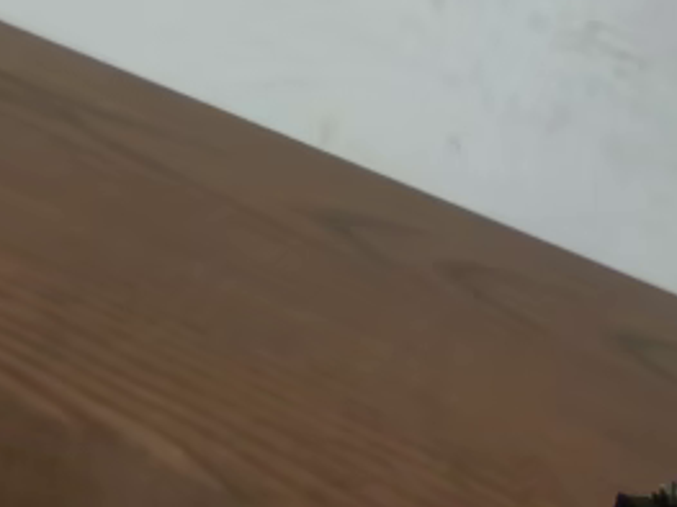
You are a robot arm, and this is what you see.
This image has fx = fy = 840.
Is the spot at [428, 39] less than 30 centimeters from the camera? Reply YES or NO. NO
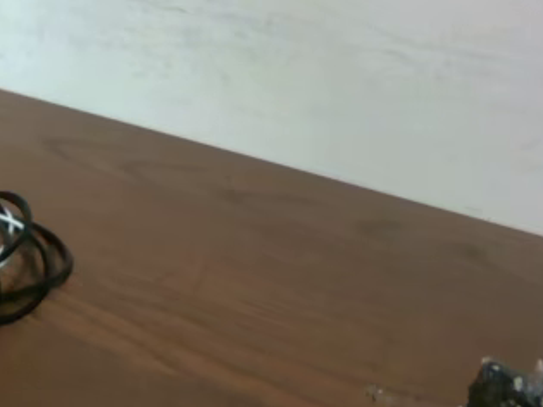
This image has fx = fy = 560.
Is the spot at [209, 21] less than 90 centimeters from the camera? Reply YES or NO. YES
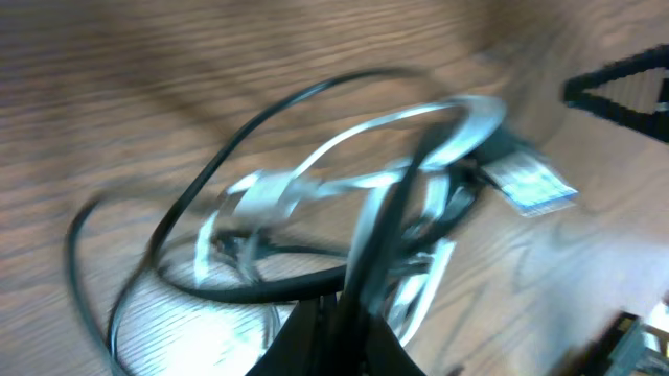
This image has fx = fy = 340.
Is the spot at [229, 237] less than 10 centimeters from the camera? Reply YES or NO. NO
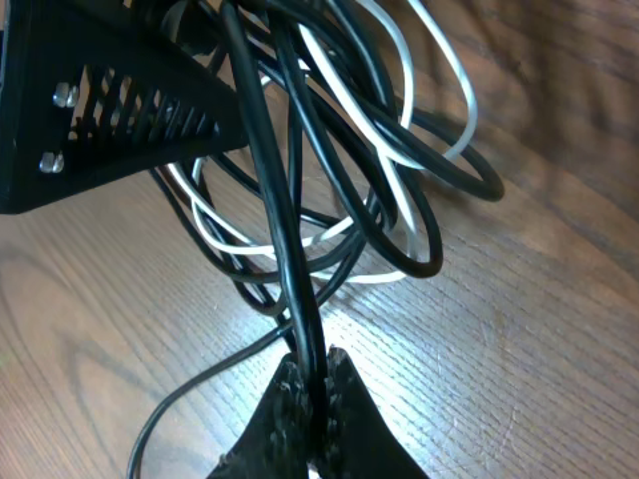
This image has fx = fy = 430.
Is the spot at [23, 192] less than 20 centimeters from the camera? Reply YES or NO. YES
